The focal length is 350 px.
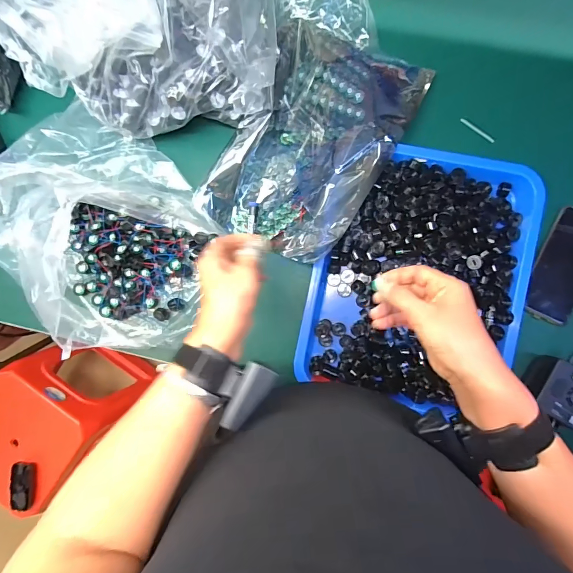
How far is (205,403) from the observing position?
1.014 ft

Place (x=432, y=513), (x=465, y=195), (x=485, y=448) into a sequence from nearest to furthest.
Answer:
1. (x=432, y=513)
2. (x=485, y=448)
3. (x=465, y=195)

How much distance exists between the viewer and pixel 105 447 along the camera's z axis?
11.06 inches

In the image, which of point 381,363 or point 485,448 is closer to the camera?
point 485,448

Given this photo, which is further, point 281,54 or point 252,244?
point 281,54

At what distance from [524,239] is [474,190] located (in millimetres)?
100

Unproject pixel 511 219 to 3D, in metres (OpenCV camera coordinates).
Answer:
(0.332, -0.099, 0.512)

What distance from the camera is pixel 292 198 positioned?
1.767 feet

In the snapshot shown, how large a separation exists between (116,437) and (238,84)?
0.46m

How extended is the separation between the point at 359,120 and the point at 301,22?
0.560 feet

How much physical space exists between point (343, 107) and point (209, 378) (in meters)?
0.41

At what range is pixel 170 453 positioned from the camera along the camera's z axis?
280mm

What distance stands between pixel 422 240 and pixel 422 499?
34.0 centimetres

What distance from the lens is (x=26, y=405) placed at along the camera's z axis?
86.6cm

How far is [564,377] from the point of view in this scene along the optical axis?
47.3 cm

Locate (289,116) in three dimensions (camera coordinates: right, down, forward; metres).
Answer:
(0.005, -0.259, 0.530)

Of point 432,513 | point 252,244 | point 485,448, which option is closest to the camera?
point 432,513

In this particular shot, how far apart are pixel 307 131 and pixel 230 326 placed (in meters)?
0.35

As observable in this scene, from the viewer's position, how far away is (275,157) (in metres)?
0.54

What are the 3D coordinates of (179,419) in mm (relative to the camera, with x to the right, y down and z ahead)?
(-90, 111, 290)

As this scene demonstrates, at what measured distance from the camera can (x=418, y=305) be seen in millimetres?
321

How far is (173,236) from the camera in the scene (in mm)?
543
